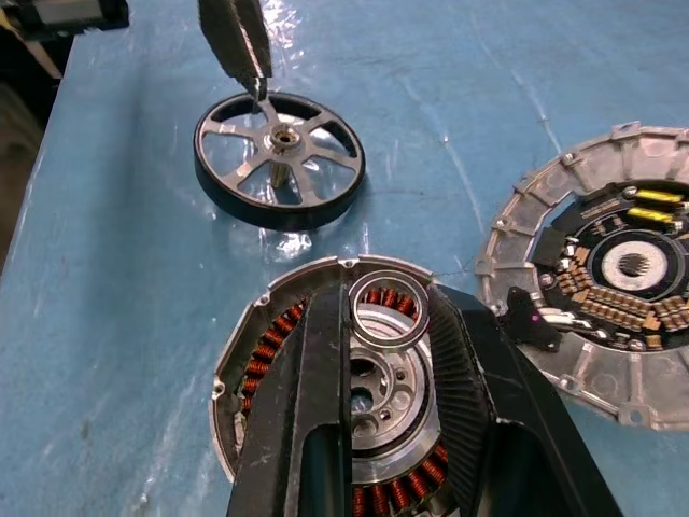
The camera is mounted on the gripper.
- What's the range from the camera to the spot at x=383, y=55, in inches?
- 11.3 inches.
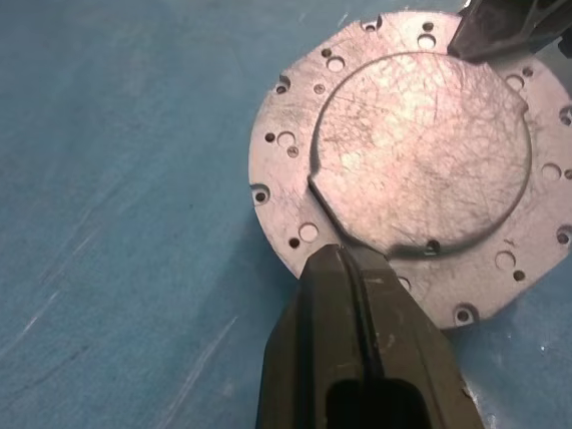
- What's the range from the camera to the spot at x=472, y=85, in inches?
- 4.4 inches.
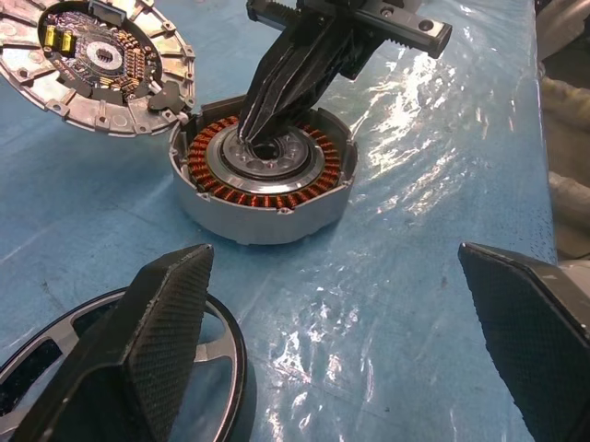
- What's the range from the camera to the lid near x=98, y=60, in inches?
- 6.8 inches.
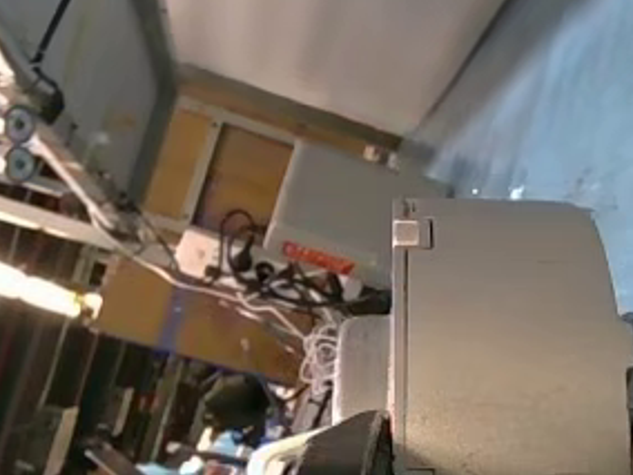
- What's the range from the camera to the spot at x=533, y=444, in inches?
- 3.3 inches.
